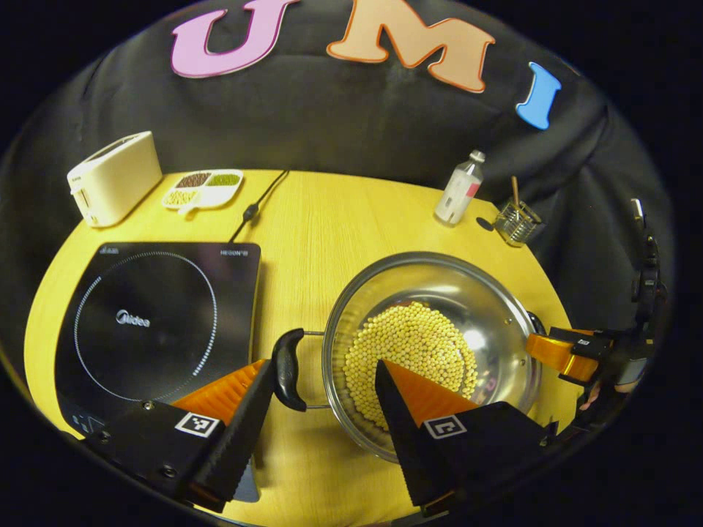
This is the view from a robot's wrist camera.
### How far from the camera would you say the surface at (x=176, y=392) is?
5.0 in

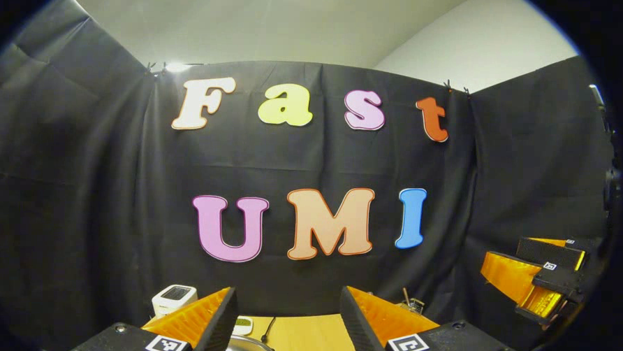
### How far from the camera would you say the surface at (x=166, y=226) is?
29.6 in

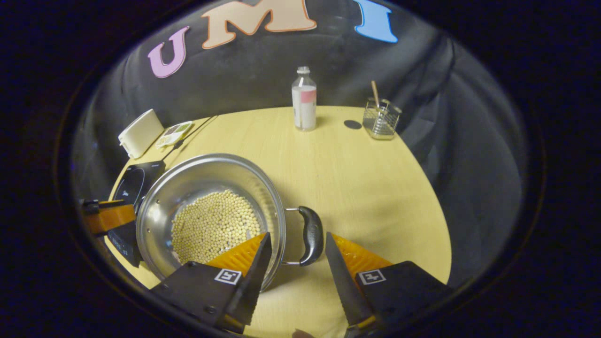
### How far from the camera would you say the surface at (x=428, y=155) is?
23.2 in

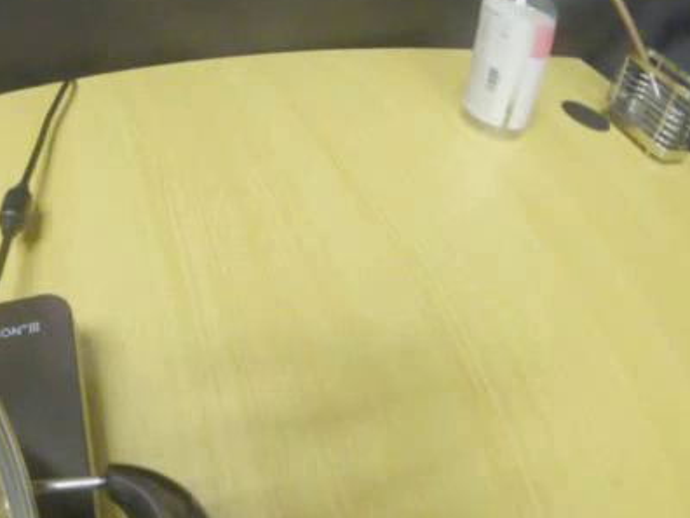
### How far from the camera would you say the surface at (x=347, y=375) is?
11.6 in

